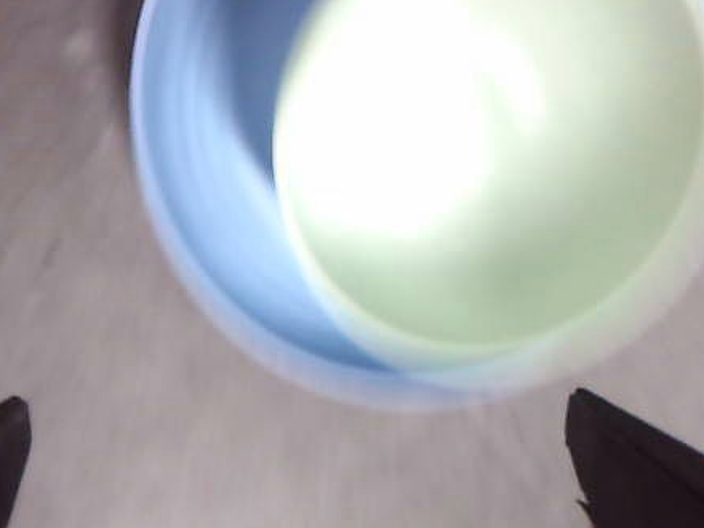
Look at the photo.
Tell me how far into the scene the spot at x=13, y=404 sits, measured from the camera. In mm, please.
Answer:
Estimated at 116 mm.
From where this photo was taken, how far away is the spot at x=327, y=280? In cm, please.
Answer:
The spot at x=327, y=280 sits about 20.9 cm away.
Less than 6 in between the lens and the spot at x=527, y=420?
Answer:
No
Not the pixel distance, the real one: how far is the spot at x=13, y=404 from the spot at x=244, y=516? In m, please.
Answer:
roughly 0.183 m
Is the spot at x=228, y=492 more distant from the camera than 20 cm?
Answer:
Yes
